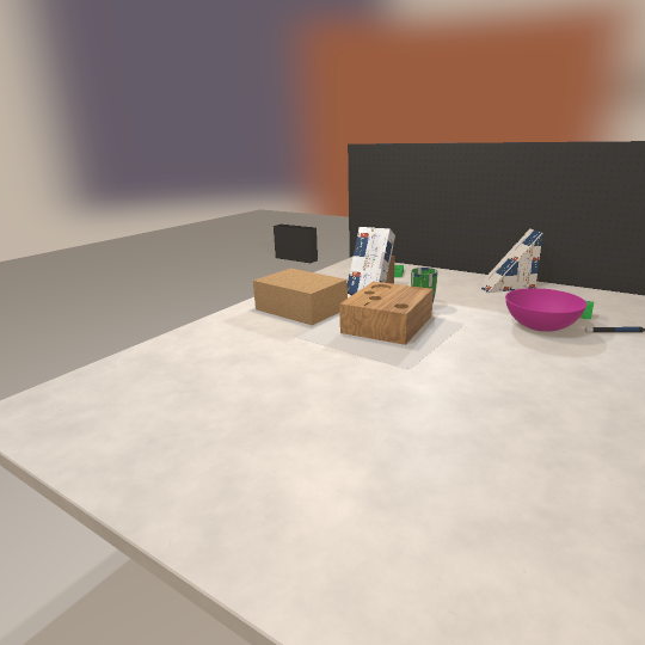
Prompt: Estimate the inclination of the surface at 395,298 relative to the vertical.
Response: ~89 degrees.

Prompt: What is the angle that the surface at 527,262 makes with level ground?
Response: ~89 degrees.

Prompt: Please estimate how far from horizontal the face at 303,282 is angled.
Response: ~0 degrees.

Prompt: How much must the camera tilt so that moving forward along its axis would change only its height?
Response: ~68 degrees.

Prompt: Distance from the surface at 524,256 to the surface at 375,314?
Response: ~52.7 cm.

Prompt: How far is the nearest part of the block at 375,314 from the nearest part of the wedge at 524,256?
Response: ~24.8 cm.

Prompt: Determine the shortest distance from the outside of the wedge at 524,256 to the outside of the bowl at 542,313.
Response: ~16.3 cm.

